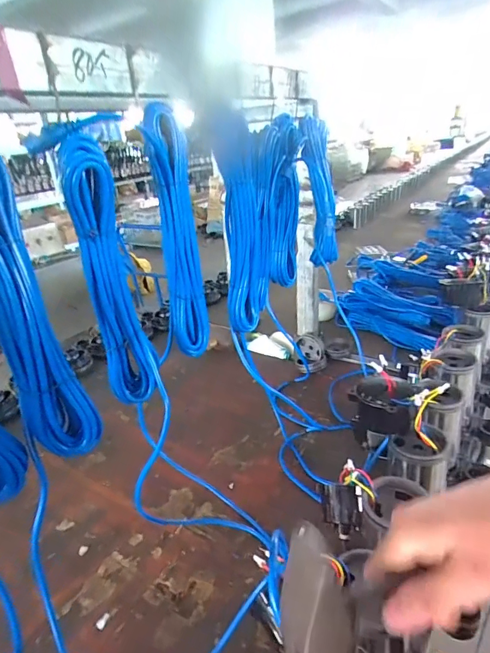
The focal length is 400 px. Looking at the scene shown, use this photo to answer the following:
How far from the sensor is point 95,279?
492 mm

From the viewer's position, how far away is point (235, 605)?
629 millimetres

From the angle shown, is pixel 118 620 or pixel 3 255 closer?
pixel 3 255

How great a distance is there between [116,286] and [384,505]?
477 millimetres

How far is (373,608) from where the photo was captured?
10.32 inches

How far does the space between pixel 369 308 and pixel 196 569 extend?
103.2 cm

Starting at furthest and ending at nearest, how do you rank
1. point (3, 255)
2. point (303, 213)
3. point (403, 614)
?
point (303, 213), point (3, 255), point (403, 614)

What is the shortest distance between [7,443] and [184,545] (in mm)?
435

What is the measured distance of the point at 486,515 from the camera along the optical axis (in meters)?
0.267

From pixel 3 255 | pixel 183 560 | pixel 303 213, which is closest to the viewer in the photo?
pixel 3 255

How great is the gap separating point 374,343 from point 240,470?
26.20 inches

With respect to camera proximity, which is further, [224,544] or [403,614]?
[224,544]

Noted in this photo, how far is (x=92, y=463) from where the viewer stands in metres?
1.002

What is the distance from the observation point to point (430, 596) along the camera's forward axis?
25.3cm

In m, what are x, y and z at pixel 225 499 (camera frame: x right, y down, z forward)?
(-0.039, 0.345, 0.804)

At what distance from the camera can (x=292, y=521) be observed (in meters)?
0.752

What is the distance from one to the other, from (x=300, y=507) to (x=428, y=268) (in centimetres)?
131.1

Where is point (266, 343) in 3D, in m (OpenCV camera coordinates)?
(0.072, 0.058, 1.357)

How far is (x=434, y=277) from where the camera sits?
1.672m

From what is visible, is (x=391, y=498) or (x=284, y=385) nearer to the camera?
(x=391, y=498)

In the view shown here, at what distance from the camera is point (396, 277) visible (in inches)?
65.07

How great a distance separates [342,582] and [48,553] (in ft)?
1.836

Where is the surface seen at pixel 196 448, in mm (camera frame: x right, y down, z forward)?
(-122, 306, 1009)
